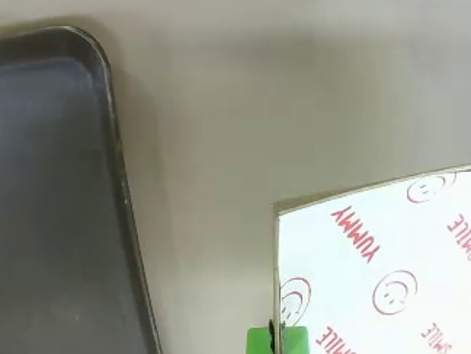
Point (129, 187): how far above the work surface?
0 millimetres
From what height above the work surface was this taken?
320 millimetres
